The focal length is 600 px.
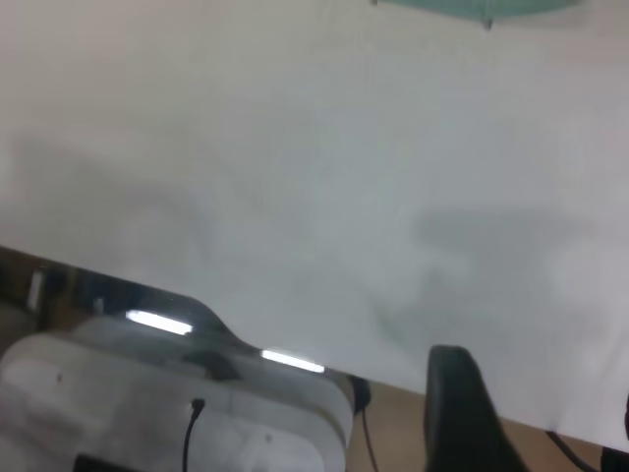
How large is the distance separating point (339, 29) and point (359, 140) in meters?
0.084

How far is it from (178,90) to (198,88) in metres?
0.016

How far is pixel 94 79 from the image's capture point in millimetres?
480

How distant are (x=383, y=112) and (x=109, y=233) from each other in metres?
0.238

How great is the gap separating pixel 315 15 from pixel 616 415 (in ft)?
1.286

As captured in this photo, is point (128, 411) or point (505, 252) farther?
point (128, 411)

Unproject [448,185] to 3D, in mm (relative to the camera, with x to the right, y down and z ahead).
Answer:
(104, -42, 448)

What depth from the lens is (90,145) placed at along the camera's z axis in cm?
48.3

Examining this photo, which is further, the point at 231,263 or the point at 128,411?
the point at 128,411

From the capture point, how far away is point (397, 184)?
453mm

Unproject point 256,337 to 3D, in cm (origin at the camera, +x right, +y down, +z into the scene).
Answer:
(-4.2, 7.7, 47.2)

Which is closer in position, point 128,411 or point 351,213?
point 351,213

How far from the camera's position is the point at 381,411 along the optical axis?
1.097m

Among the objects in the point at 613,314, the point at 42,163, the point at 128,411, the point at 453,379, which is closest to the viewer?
the point at 453,379

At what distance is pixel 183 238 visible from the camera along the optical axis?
47.7cm

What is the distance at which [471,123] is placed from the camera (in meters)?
0.444

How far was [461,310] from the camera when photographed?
0.451 meters

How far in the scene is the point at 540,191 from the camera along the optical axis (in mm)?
440

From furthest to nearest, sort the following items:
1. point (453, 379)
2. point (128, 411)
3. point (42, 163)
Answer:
point (128, 411) → point (42, 163) → point (453, 379)

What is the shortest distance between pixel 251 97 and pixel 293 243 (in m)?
0.118

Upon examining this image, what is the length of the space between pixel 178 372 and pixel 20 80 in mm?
437

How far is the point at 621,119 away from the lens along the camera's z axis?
43.0cm

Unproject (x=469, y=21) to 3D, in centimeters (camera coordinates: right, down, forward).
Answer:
(11.7, -16.1, 44.0)
